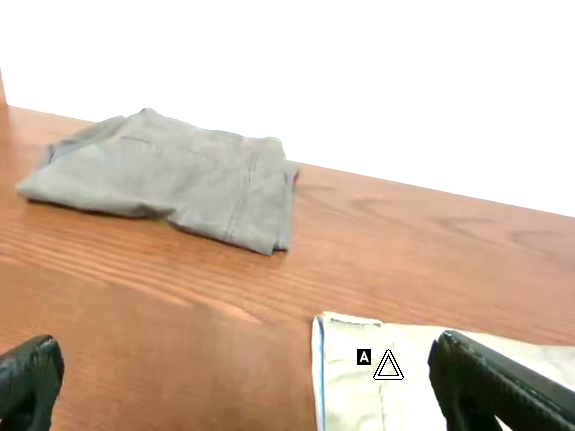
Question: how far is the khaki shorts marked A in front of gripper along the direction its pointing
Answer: 12.7 cm

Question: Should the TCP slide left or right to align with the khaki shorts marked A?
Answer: right

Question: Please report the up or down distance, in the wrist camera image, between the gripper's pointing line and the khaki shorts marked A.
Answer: down by 14.0 cm

